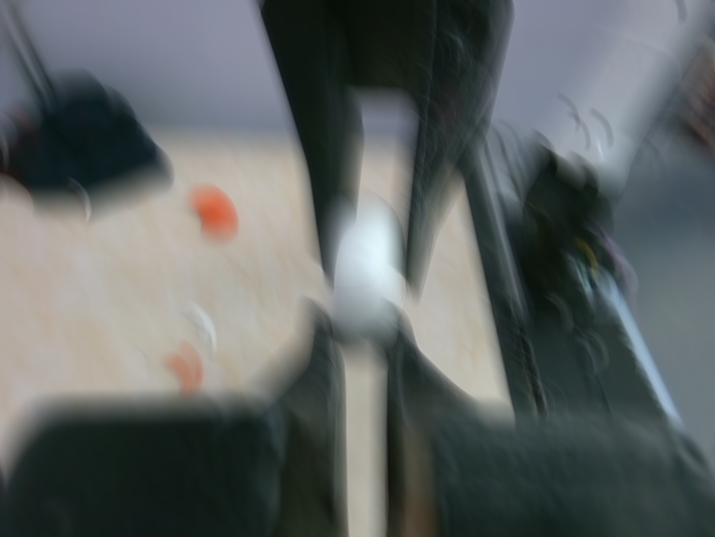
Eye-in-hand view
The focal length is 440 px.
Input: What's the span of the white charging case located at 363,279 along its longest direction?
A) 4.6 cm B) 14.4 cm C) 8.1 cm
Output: A
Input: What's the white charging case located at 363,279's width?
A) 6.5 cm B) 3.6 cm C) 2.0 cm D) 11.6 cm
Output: C
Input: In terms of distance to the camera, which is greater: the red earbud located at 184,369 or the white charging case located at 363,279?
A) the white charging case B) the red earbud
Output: B
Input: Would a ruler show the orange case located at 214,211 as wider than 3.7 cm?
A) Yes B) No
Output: A
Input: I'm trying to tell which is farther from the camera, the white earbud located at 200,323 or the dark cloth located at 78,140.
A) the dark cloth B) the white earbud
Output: A
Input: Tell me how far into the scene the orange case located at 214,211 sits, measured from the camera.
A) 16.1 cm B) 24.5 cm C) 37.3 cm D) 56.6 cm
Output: D
